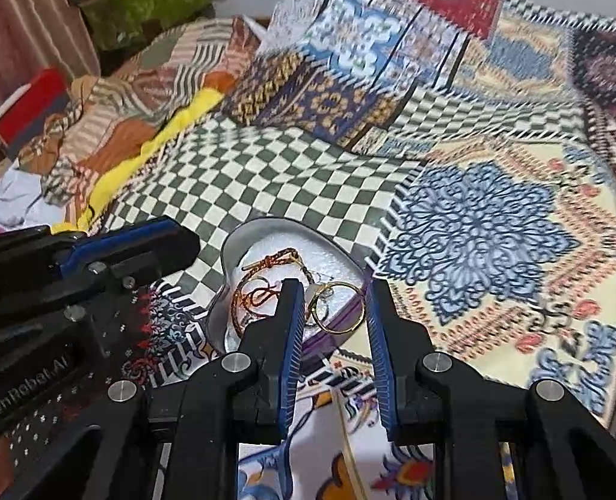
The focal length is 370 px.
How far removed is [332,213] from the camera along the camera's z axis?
0.899 feet

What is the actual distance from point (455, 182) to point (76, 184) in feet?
2.171

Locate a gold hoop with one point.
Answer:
[339, 307]

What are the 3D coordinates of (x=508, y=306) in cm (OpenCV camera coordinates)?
(11.5, 3.6, 19.2)

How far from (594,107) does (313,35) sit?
0.357m

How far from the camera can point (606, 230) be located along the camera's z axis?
0.188 metres

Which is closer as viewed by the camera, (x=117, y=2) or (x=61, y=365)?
(x=61, y=365)

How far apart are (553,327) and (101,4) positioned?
67.11 inches

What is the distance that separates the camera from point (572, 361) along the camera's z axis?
6.00 inches

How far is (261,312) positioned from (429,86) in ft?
1.125

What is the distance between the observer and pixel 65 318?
0.092 metres

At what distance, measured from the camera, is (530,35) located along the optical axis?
18.24 inches

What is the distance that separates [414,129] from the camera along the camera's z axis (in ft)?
1.178

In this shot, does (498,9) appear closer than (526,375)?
No

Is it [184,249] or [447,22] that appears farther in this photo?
[447,22]

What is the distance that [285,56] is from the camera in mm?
413

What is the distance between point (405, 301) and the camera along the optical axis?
0.748 feet

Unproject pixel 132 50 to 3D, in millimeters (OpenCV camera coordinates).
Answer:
(-772, -825, 1298)
